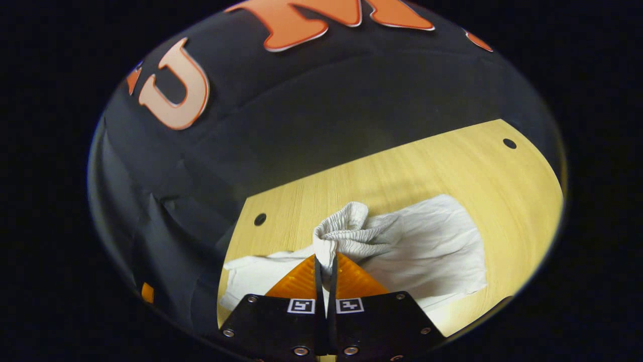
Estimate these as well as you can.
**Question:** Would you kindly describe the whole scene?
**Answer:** A gripper with orange fingers and black-and-white square markers is pinching a bunched-up piece of whitish fabric over a light wood surface. Behind it is a dark backdrop with large orange and peach letters, and the round wide-angle view is surrounded by black.

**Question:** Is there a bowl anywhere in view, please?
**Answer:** No, there isn't.

**Question:** Is it more than 200 millimeters from the camera to the point at (402, 166)? Answer yes or no.
**Answer:** yes

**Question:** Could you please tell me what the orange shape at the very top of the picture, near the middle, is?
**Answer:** It is a large orange letter that looks like an M.

